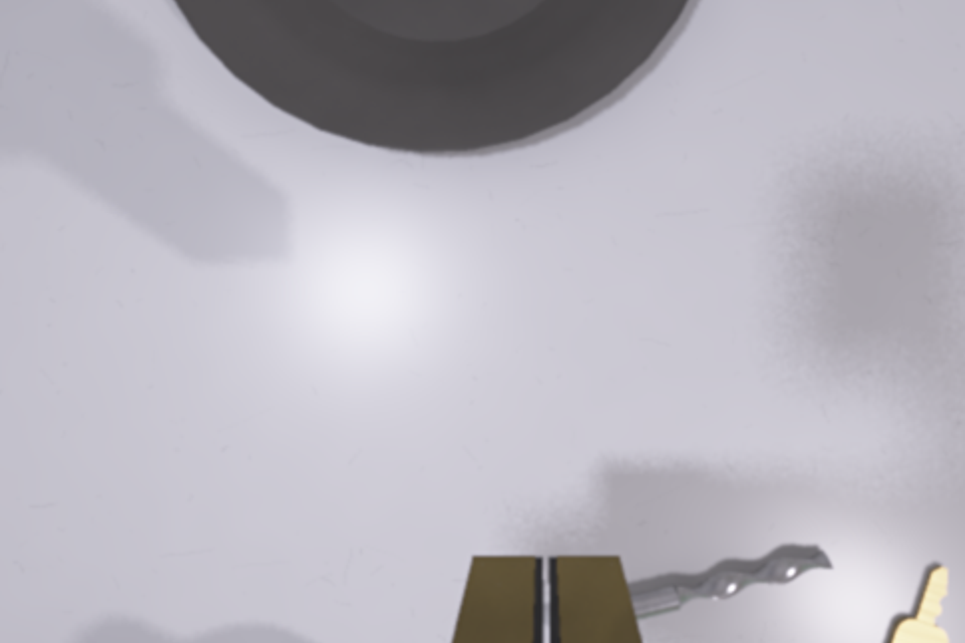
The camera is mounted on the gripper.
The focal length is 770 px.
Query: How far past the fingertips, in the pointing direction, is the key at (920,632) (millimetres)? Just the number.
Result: 131
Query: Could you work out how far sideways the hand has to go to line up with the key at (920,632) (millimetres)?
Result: 137 to the right
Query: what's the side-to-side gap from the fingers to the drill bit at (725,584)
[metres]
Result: 0.065 to the right
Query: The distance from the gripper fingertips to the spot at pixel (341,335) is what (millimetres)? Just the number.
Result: 152
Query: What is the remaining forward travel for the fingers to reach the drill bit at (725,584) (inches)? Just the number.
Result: 4.9
